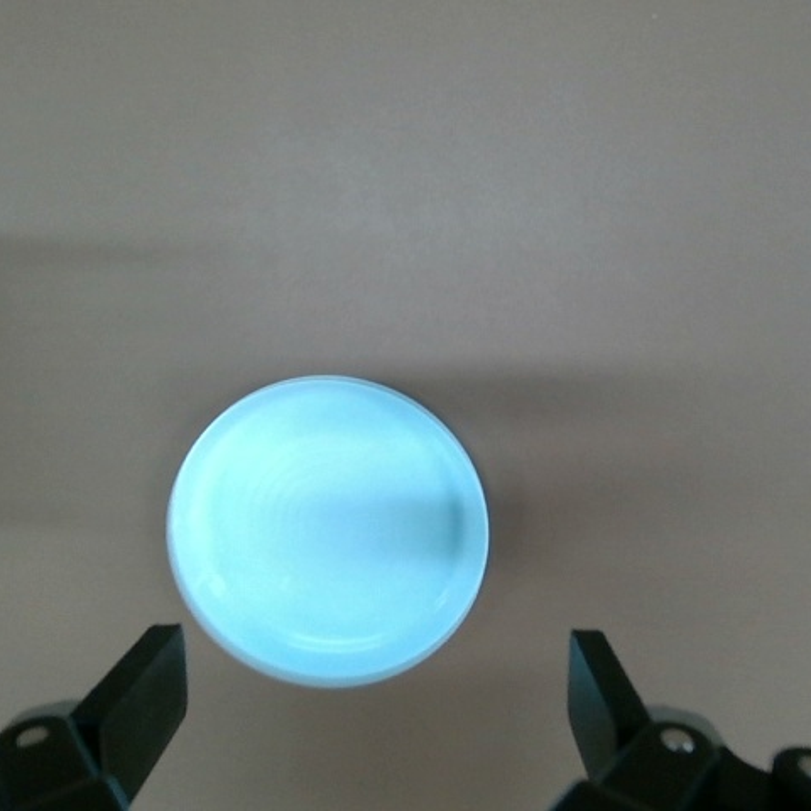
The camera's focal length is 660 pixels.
In this picture, the plate at pixel x=330, y=533 is left of the gripper or right? Format: JSON -> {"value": "left"}
Estimate how much forward motion is left before the fingertips come level with the plate at pixel x=330, y=533. (Unit: millimetres) Format: JSON -> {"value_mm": 224}
